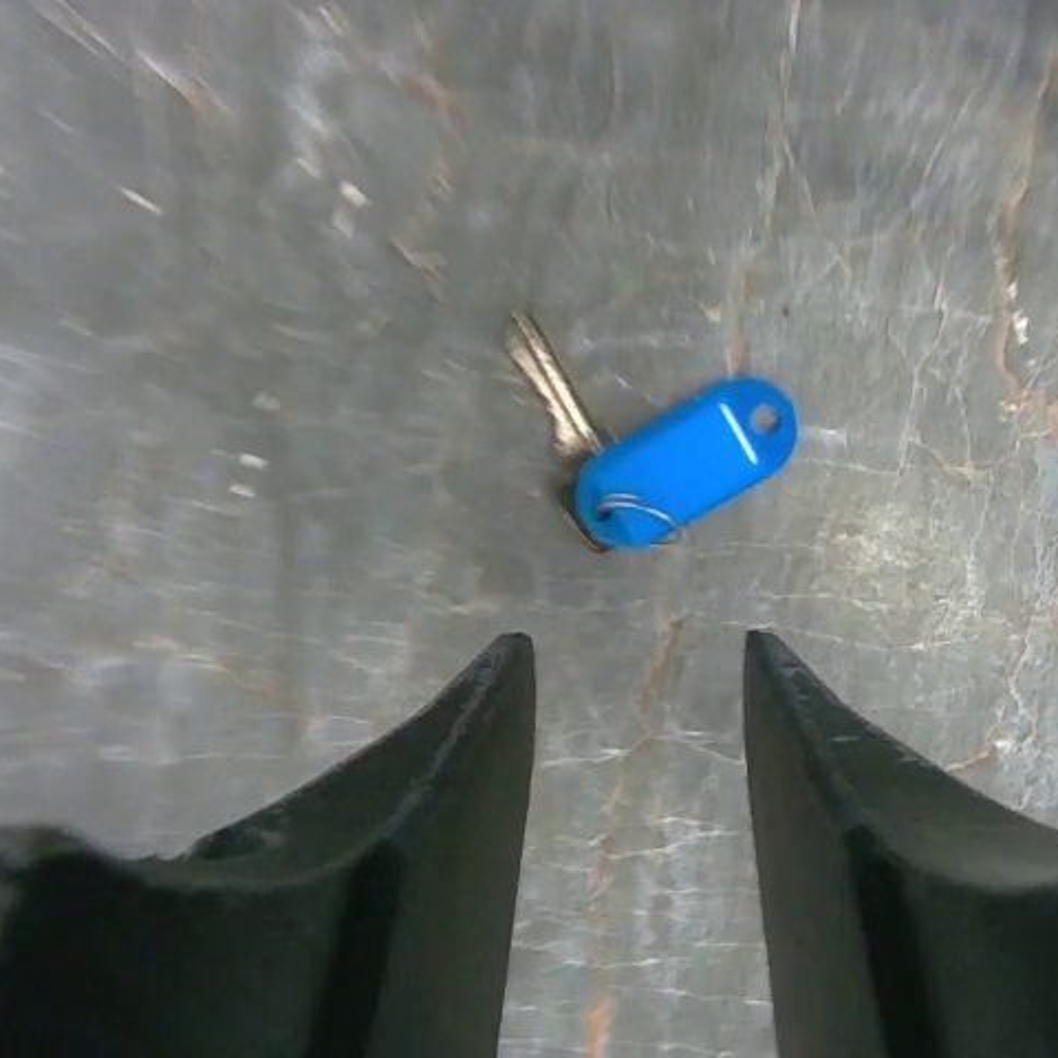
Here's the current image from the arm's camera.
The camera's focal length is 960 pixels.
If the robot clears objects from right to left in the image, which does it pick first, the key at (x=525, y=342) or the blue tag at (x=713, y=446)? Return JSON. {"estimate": "the blue tag"}
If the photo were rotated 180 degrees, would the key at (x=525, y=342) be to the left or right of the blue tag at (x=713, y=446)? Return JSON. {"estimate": "right"}
